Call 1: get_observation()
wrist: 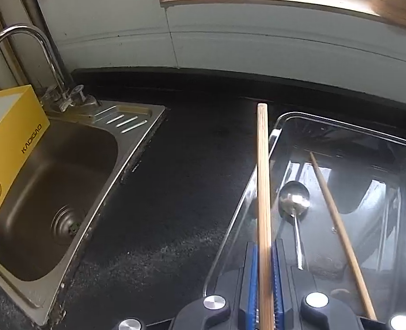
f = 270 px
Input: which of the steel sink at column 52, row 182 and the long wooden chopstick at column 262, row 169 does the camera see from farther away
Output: The steel sink.
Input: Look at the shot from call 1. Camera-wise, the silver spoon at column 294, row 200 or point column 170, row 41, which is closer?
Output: The silver spoon at column 294, row 200.
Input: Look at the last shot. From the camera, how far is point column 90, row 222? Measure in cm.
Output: Approx. 34.0cm.
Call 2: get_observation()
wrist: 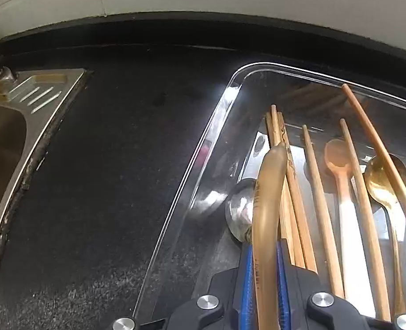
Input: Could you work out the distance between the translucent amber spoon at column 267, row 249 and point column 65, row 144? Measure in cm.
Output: Approx. 23.5cm.
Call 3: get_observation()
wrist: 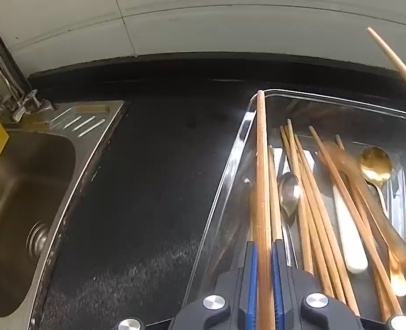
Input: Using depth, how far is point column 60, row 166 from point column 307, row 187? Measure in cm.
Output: Approx. 32.9cm.
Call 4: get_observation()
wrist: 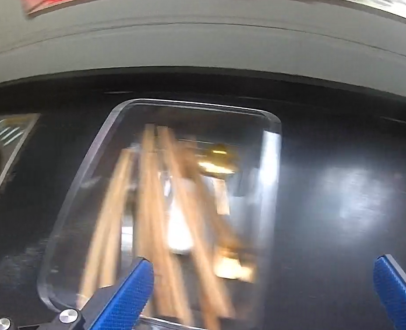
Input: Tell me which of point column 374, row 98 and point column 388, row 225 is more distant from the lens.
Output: Point column 374, row 98.
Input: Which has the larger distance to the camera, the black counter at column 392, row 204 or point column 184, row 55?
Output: Point column 184, row 55.
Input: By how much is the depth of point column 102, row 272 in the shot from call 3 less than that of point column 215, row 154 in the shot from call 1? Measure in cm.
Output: 12.8cm.
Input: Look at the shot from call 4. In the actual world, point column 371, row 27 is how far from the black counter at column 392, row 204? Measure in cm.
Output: Approx. 24.1cm.
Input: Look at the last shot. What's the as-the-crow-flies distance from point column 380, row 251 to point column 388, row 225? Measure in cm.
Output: Approx. 3.7cm.
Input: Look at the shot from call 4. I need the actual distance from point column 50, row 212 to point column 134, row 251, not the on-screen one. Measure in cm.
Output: Approx. 14.1cm.
